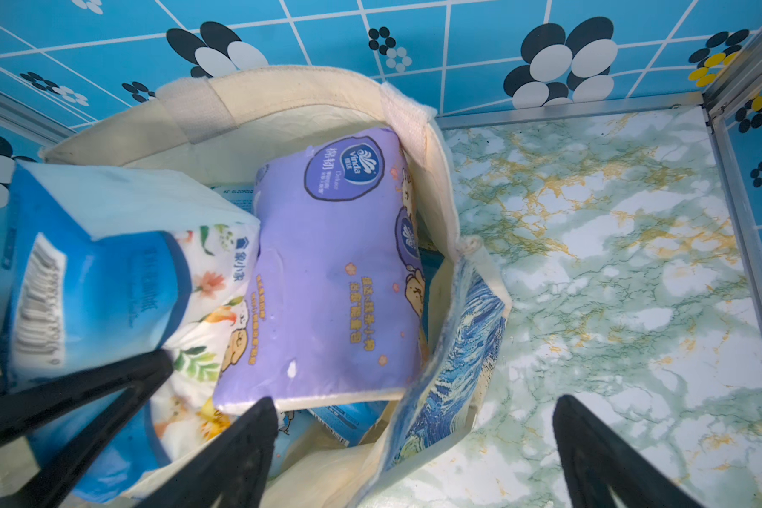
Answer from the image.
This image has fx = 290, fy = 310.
(1) Side offset from my fingertips to the lilac pack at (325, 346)?
A. left: 3.6 cm
B. right: 3.6 cm
Solution: A
(2) Side offset from my fingertips to the canvas bag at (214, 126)?
A. right: 14.2 cm
B. left: 14.2 cm
Solution: B
(3) Compute the distance along the gripper's forward axis from the finger tips to the canvas bag.
A. 9.1 cm
B. 15.7 cm
Solution: B
(4) In gripper-forward terms, how far away is the lilac pack from the tips?
A. 1.4 cm
B. 0.3 cm
C. 2.8 cm
D. 0.7 cm
Solution: C
